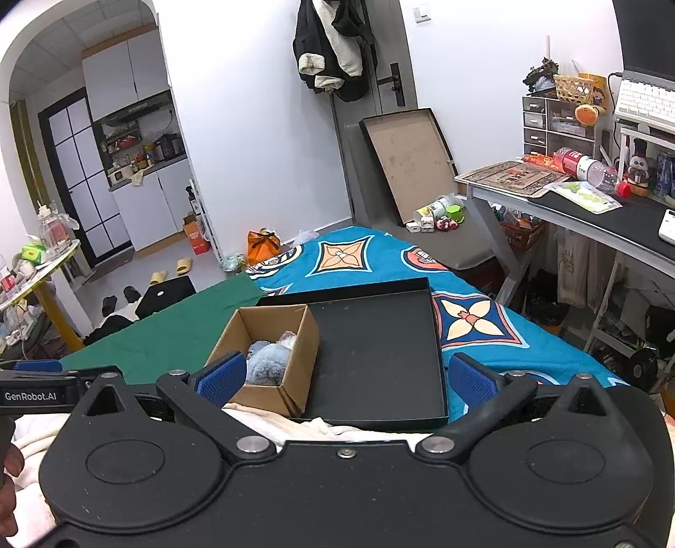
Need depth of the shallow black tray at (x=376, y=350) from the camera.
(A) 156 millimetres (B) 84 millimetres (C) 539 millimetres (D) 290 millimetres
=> C
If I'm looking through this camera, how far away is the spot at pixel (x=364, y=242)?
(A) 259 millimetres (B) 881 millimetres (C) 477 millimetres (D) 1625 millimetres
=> B
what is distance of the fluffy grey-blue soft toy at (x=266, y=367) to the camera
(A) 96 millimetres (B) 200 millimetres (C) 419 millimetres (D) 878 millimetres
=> C
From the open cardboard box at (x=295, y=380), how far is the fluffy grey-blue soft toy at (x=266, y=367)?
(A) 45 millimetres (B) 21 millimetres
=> A
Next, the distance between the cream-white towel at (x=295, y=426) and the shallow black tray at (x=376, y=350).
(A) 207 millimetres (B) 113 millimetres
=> A
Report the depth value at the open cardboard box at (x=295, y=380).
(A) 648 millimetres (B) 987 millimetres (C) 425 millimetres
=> C
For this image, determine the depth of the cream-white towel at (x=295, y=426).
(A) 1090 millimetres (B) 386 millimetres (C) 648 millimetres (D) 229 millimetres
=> B
